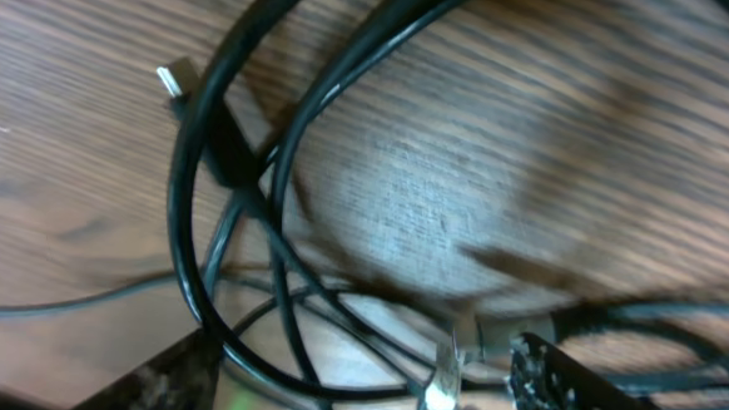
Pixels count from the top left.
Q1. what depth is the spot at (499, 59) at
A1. 8.5 cm

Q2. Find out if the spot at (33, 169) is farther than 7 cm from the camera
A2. yes

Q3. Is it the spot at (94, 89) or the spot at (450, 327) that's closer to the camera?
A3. the spot at (94, 89)

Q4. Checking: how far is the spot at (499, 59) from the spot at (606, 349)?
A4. 9.9 cm

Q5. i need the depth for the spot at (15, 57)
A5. 11.3 cm

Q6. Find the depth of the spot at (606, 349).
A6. 12.6 cm

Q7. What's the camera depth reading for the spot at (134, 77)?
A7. 10.8 cm

